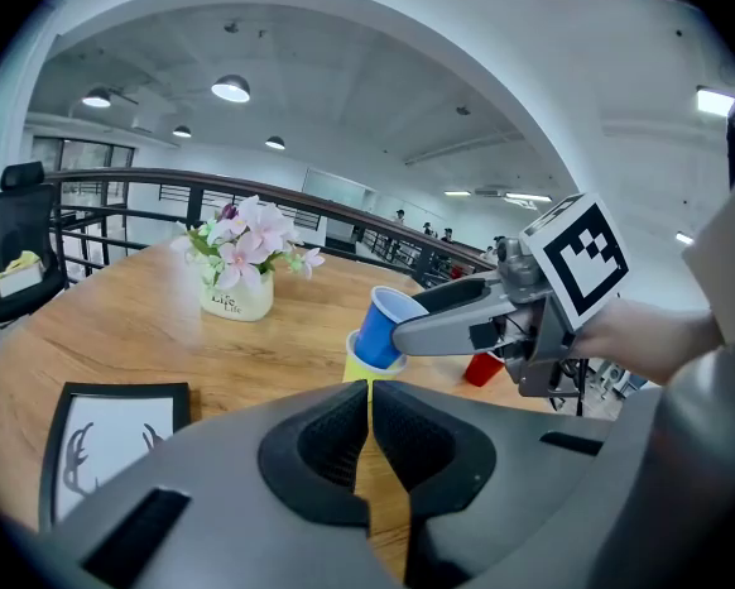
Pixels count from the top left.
The spot at pixel column 354, row 303 is how far from the camera? Measure in metres. 0.48 m
What depth would a depth sensor at the camera report for the spot at pixel column 462, row 233? Measure in metres. 5.50 m
Estimate how far from the lens the spot at pixel column 472, row 178 is. Measure in metres. 4.51 m
What is the distance between the camera and the spot at pixel column 229, row 360? Measure in metres. 0.21 m
